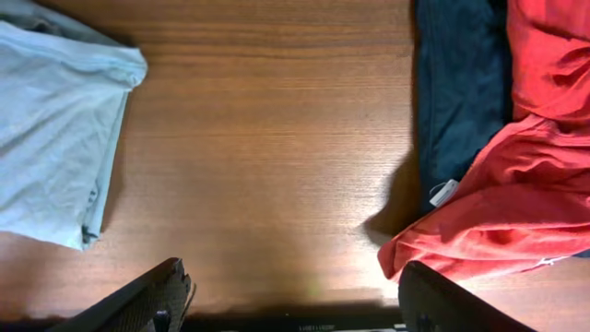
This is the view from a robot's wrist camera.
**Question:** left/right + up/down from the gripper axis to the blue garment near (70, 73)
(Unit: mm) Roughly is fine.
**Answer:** Left by 203 millimeters and up by 35 millimeters

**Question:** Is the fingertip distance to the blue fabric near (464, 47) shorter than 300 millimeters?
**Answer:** Yes

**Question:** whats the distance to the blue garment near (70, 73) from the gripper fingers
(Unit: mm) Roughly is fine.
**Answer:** 291 millimeters

